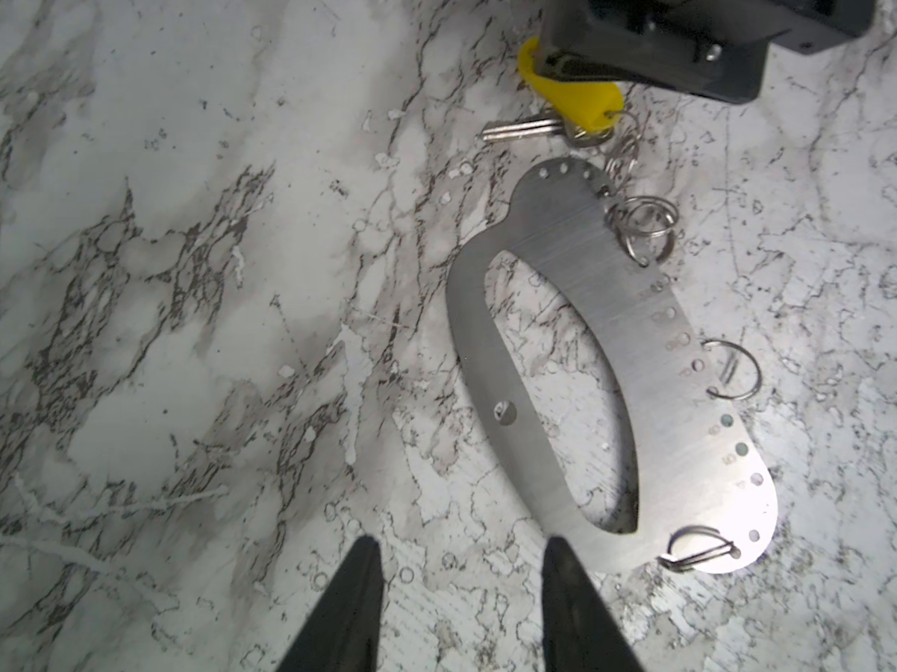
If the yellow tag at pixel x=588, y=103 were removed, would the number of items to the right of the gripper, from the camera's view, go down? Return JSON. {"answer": "yes"}
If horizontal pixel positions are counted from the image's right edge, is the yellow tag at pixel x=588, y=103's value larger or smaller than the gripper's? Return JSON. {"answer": "smaller"}
